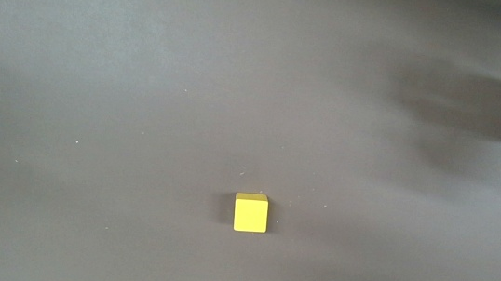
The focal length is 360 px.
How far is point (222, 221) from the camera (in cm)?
59.7
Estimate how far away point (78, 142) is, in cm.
56.9
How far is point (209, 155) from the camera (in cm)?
58.0
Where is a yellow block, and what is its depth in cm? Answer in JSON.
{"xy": [250, 204], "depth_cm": 54.1}
